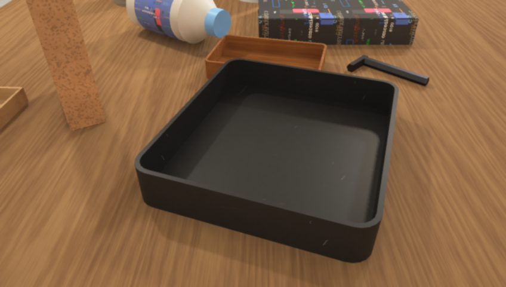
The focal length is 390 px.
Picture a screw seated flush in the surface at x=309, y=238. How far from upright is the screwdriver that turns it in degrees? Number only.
90
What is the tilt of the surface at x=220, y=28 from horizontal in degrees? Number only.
90
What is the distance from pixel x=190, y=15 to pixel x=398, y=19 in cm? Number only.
23.2
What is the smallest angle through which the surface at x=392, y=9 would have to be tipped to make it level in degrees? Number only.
0
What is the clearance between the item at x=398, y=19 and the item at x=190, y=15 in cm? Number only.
3.2
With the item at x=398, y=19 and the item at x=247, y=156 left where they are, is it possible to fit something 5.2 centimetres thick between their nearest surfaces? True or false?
True.
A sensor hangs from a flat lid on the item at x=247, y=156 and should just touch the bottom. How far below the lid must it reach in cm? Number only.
2.6
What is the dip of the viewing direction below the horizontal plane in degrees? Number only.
37
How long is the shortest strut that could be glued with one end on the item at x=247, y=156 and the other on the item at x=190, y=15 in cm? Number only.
7.8
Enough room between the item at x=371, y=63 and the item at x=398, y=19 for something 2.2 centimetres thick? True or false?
True.
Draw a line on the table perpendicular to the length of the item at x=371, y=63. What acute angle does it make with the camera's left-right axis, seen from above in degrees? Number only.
47
